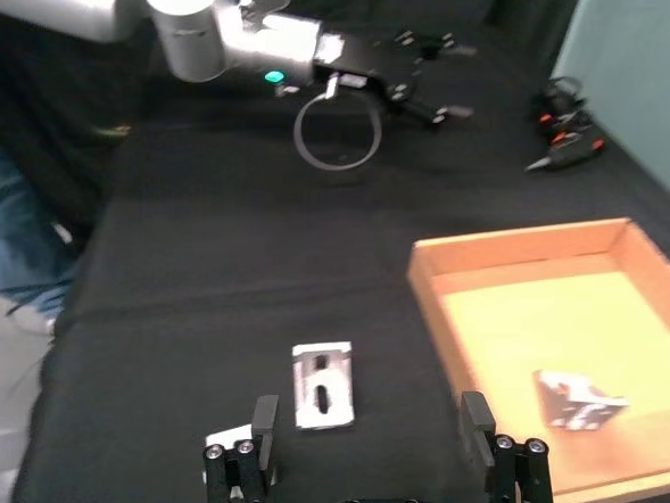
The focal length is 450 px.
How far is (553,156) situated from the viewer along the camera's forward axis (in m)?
0.50

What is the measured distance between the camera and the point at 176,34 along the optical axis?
0.38 m

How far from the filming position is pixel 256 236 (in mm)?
409

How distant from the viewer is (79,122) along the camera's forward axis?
1.03m

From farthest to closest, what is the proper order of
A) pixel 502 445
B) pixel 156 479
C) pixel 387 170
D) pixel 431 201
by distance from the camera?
pixel 387 170 → pixel 431 201 → pixel 156 479 → pixel 502 445

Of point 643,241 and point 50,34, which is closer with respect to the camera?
point 643,241

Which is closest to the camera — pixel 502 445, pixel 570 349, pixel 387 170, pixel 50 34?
pixel 502 445

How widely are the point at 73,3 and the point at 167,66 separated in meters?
0.24

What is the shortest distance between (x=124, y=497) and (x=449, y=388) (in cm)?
21.7

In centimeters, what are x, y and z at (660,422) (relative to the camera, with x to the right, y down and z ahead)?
(22.7, 12.0, 30.9)

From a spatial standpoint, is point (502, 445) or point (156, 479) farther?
point (156, 479)

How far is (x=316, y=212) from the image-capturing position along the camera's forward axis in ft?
1.43

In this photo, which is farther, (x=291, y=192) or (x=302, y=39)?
(x=291, y=192)

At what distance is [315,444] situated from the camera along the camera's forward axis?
285 mm

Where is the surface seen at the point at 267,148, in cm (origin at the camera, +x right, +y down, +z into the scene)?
(-7.5, -11.5, 50.2)

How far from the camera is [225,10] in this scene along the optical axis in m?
0.39

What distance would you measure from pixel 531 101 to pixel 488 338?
41.2cm

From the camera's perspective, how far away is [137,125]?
516 mm

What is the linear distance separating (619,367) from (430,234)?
7.29 inches

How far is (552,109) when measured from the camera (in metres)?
0.55

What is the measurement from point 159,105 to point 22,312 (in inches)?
35.21

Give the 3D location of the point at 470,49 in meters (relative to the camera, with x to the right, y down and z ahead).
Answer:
(0.131, -0.196, 0.431)

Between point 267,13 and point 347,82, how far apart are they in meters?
0.09
